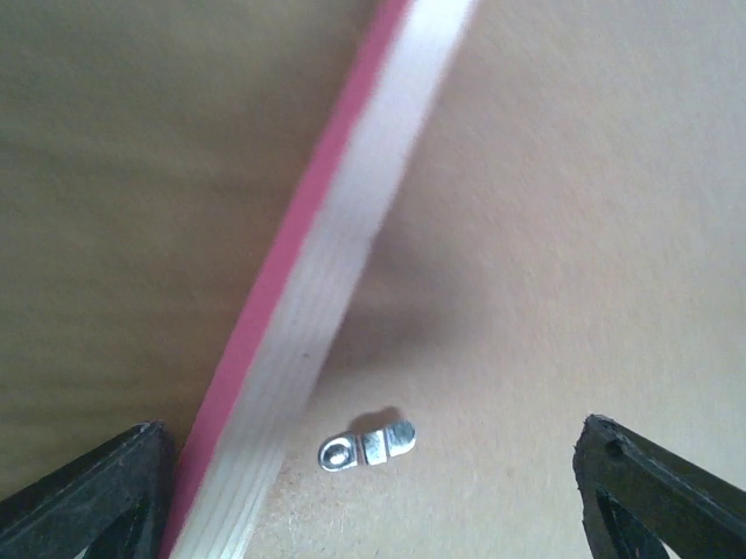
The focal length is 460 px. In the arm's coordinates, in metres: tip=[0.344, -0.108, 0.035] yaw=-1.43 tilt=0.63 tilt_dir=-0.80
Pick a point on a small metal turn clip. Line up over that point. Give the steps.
Small metal turn clip: pixel (392, 441)
Going straight down, the gripper lands at: (327, 413)
Gap right in the picture: about 0.019 m
Gap up in the picture: about -0.012 m
Picture right, in the arm's axes = (cos(yaw), sin(yaw)) = (cos(-1.43), sin(-1.43)) = (0.140, -0.990)
Picture up, in the arm's axes = (-sin(yaw), cos(yaw)) = (0.990, 0.140)
Move = gap right * picture right + gap up * picture up = 0.019 * (0.140, -0.990) + (-0.012) * (0.990, 0.140) = (-0.009, -0.020) m
New position = tip + move = (0.344, -0.108) + (-0.009, -0.020) = (0.335, -0.128) m
Length of the move = sqrt((-0.009)^2 + (-0.020)^2) = 0.022 m
Already lined up (within 0.02 m)? 0.022 >= 0.02, so no
